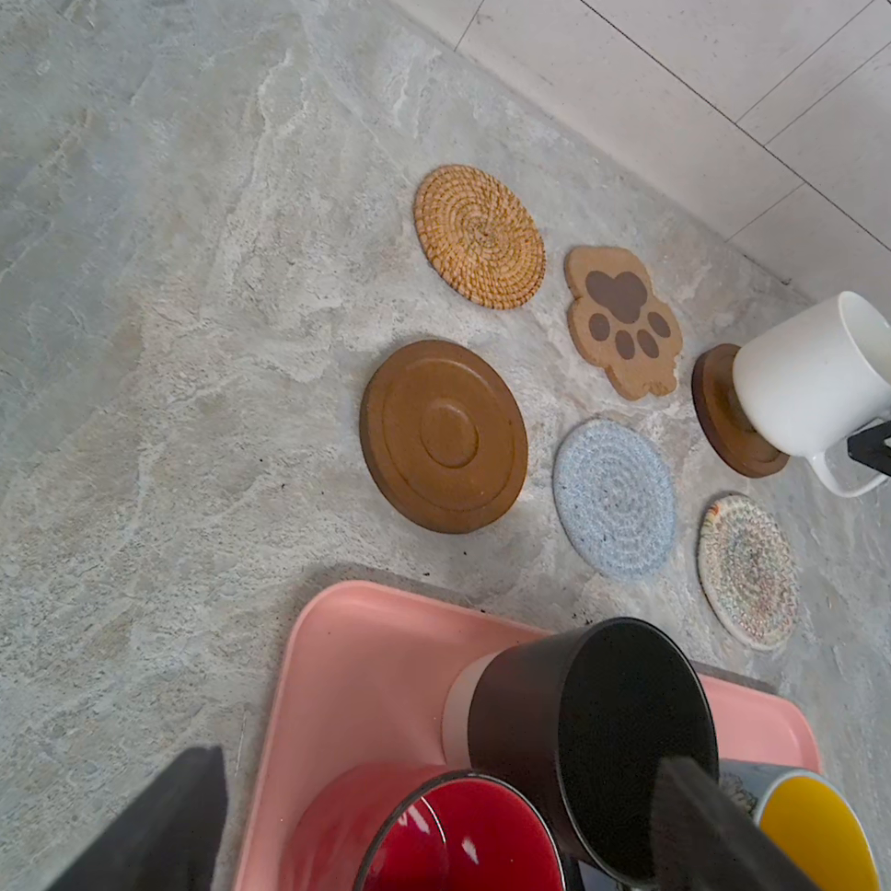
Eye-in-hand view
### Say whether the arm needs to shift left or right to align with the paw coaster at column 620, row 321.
right

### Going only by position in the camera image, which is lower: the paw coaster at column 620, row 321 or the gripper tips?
the gripper tips

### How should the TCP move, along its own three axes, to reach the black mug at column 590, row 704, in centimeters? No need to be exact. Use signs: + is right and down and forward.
[+8, +16, +15]

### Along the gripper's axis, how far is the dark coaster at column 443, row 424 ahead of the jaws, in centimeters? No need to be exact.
27

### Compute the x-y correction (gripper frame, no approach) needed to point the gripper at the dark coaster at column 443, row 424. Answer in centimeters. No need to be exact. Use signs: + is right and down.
[+1, +8]

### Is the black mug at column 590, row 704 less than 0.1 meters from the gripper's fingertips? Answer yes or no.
no

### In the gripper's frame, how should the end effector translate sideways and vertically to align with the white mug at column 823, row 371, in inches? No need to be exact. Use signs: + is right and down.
[+11, +3]

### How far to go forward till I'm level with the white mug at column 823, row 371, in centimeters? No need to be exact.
33

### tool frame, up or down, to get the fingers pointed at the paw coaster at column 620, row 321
down

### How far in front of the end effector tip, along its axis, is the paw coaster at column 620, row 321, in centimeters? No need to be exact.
40

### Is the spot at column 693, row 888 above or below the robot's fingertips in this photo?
below

